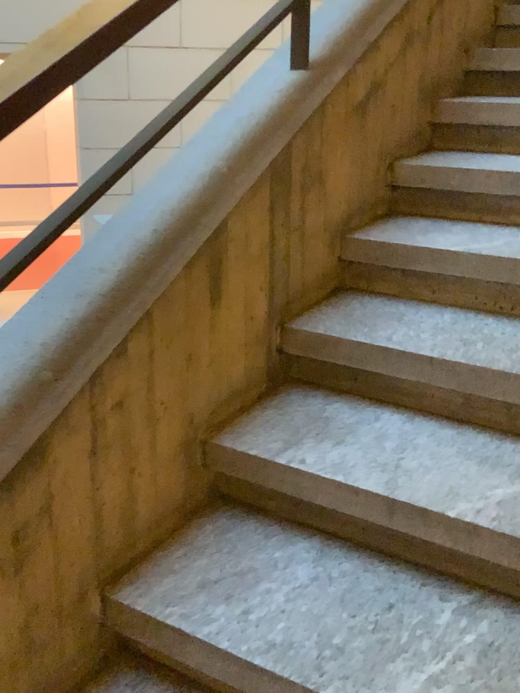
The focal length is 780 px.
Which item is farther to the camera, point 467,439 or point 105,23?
point 467,439

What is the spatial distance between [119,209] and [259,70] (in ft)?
1.99

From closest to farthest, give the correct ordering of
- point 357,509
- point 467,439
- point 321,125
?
point 357,509, point 467,439, point 321,125

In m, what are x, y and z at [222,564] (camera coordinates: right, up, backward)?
(-0.07, -0.40, -1.44)

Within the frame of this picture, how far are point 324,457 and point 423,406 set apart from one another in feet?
0.99

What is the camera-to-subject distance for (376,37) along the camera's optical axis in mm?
2030

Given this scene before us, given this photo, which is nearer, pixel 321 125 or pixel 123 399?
pixel 123 399

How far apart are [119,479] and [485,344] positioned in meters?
0.83

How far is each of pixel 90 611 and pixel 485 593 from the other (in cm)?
69

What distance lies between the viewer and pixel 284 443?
157 cm

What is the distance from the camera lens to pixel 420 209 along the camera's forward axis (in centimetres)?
219

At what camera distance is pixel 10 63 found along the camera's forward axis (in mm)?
1152

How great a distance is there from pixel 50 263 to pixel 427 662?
0.90 meters

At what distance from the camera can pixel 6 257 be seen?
1221 mm

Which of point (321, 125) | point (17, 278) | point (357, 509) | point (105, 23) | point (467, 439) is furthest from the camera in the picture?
point (321, 125)

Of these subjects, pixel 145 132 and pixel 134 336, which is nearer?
pixel 134 336

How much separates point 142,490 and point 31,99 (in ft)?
2.37

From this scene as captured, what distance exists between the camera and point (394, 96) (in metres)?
2.17

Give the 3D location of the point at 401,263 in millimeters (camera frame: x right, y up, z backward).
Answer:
(358, 208, -1958)

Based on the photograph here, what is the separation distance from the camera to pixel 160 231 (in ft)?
4.92

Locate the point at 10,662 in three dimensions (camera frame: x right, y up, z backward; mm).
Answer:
(-386, -488, -1218)

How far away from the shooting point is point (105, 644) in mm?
1417

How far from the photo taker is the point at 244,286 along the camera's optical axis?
1641 millimetres
